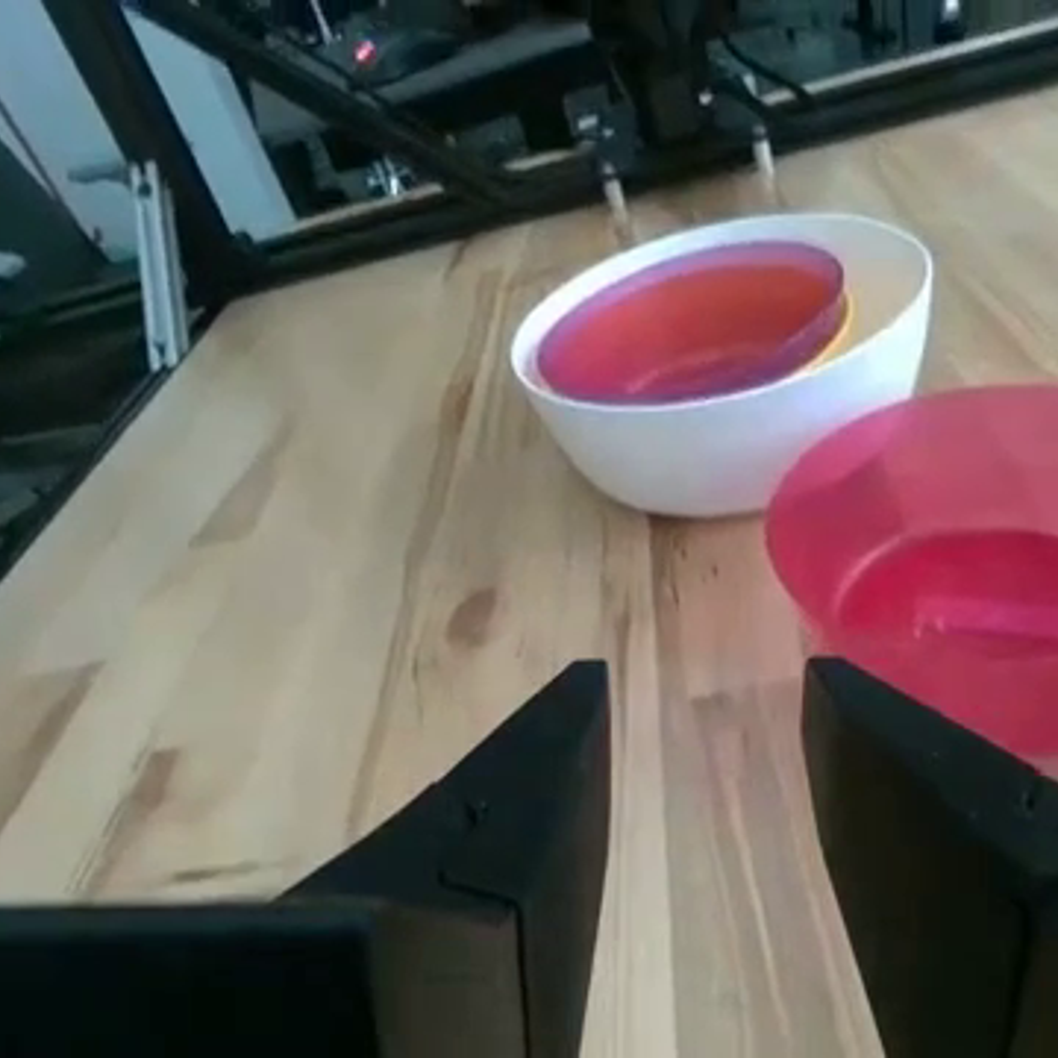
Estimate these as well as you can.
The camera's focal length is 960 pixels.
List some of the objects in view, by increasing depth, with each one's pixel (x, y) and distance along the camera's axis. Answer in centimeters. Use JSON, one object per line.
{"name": "white plastic bowl", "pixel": [706, 456], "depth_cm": 31.4}
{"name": "red plastic bowl", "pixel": [715, 321], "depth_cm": 40.6}

